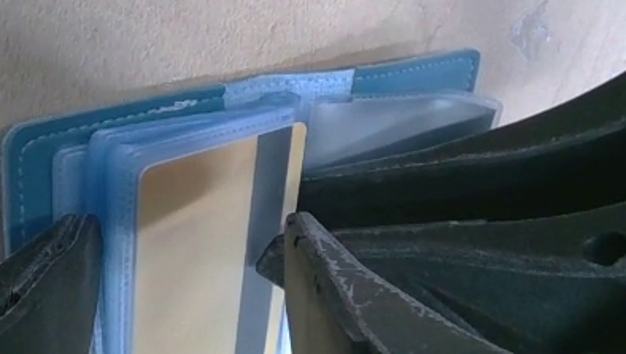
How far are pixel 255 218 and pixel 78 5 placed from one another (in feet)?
0.233

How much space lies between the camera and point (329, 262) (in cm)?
11.2

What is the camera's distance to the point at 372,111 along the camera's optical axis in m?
0.209

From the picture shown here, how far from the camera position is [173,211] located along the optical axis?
0.153m

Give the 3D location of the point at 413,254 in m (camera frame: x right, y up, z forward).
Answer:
(0.023, -0.018, 0.165)

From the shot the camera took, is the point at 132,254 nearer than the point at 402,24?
Yes

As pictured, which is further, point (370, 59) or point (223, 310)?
point (370, 59)

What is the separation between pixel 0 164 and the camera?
0.134 m

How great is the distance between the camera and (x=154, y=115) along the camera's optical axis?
0.158m

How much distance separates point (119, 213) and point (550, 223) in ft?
0.308

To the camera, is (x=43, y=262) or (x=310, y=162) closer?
(x=43, y=262)

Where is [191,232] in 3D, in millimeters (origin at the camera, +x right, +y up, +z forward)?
(-29, -13, 160)

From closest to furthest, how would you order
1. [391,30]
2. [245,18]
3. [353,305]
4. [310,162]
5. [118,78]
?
[353,305], [118,78], [245,18], [310,162], [391,30]

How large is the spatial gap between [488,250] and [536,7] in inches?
6.31

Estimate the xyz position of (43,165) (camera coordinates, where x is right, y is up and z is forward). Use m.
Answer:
(-0.057, 0.002, 0.140)

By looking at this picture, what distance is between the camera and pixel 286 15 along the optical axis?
0.180 metres

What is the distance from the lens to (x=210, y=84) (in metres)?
0.169

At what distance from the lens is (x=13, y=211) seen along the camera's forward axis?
140mm

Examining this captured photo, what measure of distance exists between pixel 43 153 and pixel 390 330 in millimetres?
88

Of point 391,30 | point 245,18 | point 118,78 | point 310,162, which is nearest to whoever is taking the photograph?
point 118,78

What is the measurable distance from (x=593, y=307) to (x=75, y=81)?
0.123m

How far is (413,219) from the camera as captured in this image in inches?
7.66

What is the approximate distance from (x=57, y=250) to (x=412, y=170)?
4.04 inches
